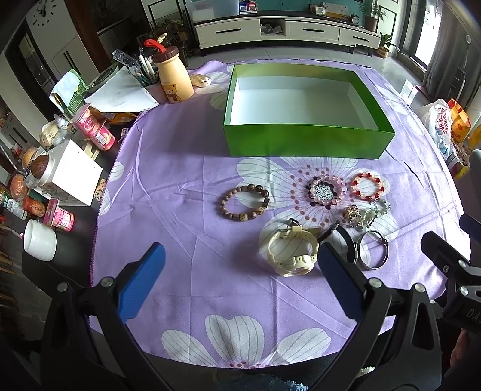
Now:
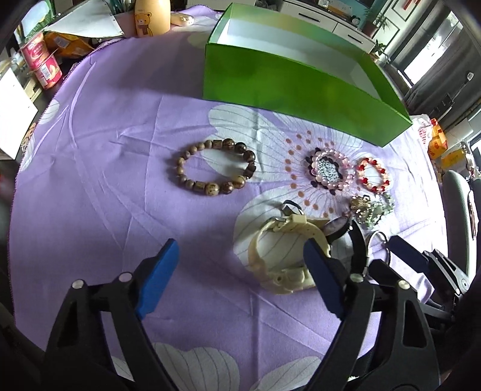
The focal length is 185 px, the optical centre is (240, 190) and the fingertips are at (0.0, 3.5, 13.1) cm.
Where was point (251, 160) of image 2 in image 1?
[266, 195]
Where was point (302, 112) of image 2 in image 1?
[302, 151]
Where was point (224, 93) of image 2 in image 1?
[245, 150]
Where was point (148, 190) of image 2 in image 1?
[205, 221]
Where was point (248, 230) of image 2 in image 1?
[267, 239]
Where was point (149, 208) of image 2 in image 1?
[207, 232]
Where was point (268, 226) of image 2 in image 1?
[277, 235]
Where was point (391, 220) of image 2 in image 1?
[387, 220]
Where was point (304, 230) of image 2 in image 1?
[304, 236]
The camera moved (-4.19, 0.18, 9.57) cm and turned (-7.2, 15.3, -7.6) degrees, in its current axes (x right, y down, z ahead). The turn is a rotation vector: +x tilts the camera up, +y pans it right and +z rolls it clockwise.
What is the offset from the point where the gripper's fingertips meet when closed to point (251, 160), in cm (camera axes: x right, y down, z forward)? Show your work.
Same point in image 1: (266, 195)
Lens distortion: small
With the camera's turn undone = (266, 195) rotated by (7.2, -15.3, 7.6) degrees = (217, 172)
Shift in x = 217 − 251 = -34 px
Pixels from centre = 217 − 240 = -23 px
Depth = (focal length × move right − pixels from centre × move ahead) / shift = (185 × (-4.19) − (-23) × 9.57) / (-34) = (-775.15 − (-220.11)) / (-34) = -555.04 / (-34) = 16.3 cm
Right of the camera = (x − centre x) × depth / focal length = (251 − 240) × 16.3 / 185 = 1.0 cm
Down from the camera = (y − centre y) × depth / focal length = (160 − 190) × 16.3 / 185 = -2.6 cm
Offset = (right, down, depth) − fingertips = (1.0, -2.6, 16.3) − (0.0, 3.5, 13.1) = (1.0, -6.1, 3.2) cm
Would the fingertips close on that exact spot? no
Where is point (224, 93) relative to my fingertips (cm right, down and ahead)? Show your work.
Same point in image 1: (245, 150)
Lens distortion: too large to triangulate
Estimated depth ≈ 17.5 cm
Right of the camera ≈ -1.7 cm
Down from the camera ≈ -10.2 cm
Offset = (right, down, depth) − fingertips = (-1.7, -10.2, 17.5) − (0.0, 3.5, 13.1) = (-1.7, -13.7, 4.4) cm
Would the fingertips close on that exact spot? no
